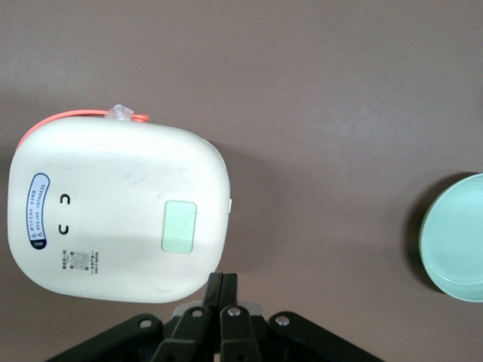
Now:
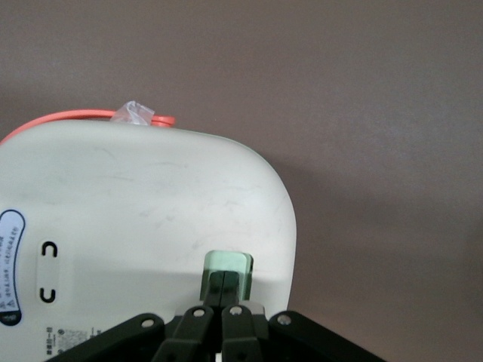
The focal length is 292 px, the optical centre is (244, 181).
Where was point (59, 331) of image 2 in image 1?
[71, 253]
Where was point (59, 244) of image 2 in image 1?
[72, 196]
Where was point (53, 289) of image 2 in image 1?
[67, 226]
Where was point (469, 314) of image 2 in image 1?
[388, 272]
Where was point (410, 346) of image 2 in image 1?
[343, 299]
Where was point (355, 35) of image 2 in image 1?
[295, 53]
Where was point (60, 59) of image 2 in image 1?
[62, 69]
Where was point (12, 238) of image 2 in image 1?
[41, 191]
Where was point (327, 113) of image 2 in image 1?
[274, 113]
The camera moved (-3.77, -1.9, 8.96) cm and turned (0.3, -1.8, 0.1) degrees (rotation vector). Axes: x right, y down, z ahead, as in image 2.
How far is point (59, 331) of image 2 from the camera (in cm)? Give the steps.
Match in image 1: (71, 253)
Lens distortion: small
Corrected for the turn = (71, 253) rotated by (-0.3, 1.8, -0.1) degrees = (83, 254)
Shift in y = 254 - 331 = -77 px
Pixels from centre = 254 - 181 = 73 px
Depth = (focal length * move down - pixels from centre * move ahead) / shift = (292 * (-1.9) - 73 * 8.96) / (-77) = (-554.8 - 654.08) / (-77) = -1208.88 / (-77) = 15.7 cm
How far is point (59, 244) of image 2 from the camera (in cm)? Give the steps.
Match in image 1: (72, 196)
Lens distortion: small
Corrected for the turn = (72, 196) rotated by (-0.3, 1.8, -0.1) degrees = (84, 198)
Shift in y = 198 - 244 = -46 px
Pixels from centre = 198 - 181 = 17 px
Depth = (focal length * move down - pixels from centre * move ahead) / shift = (292 * (-1.9) - 17 * 8.96) / (-46) = (-554.8 - 152.32) / (-46) = -707.12 / (-46) = 15.4 cm
